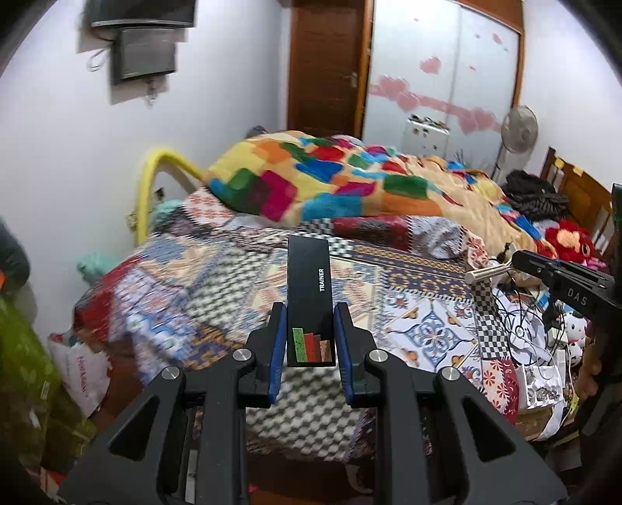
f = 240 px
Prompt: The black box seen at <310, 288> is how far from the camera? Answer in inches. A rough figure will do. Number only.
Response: 5

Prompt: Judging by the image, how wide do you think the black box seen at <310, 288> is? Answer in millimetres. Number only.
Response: 24

